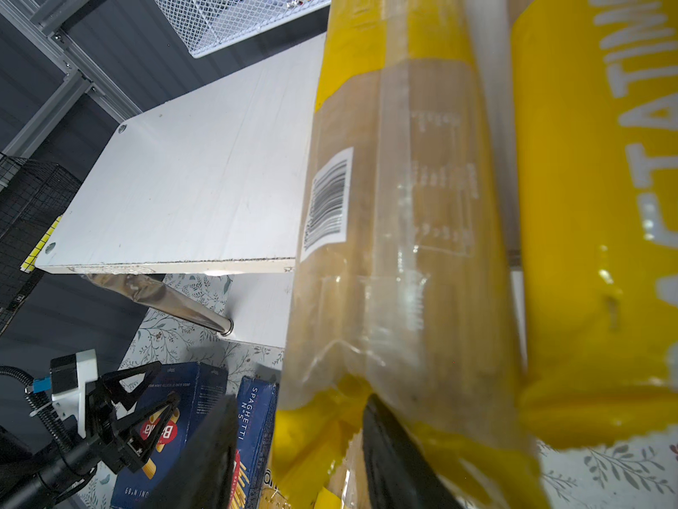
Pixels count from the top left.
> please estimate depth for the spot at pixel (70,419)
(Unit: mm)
305 mm.
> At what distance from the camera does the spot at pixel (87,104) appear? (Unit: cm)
56.6 cm.
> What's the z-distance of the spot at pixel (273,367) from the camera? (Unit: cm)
49.5 cm.
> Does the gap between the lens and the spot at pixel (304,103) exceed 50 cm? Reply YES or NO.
NO.
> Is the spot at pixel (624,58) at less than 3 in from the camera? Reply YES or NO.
NO.
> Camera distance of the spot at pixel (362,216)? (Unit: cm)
9.8 cm.
